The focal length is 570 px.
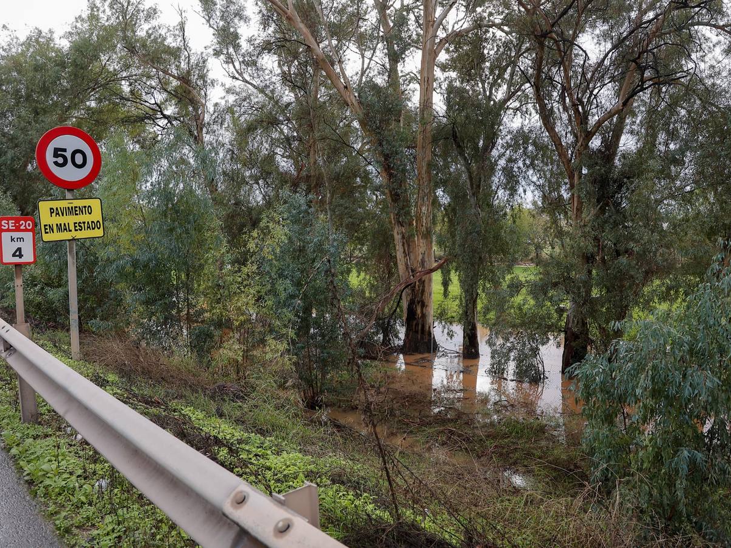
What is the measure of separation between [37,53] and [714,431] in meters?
25.8

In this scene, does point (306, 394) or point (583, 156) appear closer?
point (306, 394)

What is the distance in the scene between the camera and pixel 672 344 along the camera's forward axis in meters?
6.75

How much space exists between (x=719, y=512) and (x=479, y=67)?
1723 centimetres

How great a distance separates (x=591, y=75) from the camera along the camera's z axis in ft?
55.3

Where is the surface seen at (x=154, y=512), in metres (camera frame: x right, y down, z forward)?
(-1.17, 1.33, 3.19)

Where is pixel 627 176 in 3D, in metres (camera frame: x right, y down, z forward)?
(7.47, -2.79, 16.23)

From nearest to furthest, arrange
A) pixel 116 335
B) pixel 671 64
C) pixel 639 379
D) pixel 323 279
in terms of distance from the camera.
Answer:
pixel 639 379
pixel 116 335
pixel 323 279
pixel 671 64

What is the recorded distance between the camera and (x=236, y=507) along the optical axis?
1.74m

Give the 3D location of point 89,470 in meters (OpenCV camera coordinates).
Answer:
(-1.81, 1.29, 3.77)

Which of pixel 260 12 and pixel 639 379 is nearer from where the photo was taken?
pixel 639 379

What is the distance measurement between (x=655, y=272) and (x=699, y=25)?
6.85m

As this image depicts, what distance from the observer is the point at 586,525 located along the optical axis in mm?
3853

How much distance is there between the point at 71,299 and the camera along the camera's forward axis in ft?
22.4

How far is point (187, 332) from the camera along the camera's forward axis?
38.2 feet

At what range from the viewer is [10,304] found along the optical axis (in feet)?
37.5

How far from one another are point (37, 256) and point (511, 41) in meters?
16.1

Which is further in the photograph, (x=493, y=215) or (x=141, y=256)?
(x=493, y=215)

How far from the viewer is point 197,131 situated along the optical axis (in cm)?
2513

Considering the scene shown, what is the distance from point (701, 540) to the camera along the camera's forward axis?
215 inches

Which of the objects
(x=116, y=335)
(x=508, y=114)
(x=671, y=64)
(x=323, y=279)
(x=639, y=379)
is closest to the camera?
(x=639, y=379)

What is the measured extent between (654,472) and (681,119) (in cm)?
1254

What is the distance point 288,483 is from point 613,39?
17763 millimetres
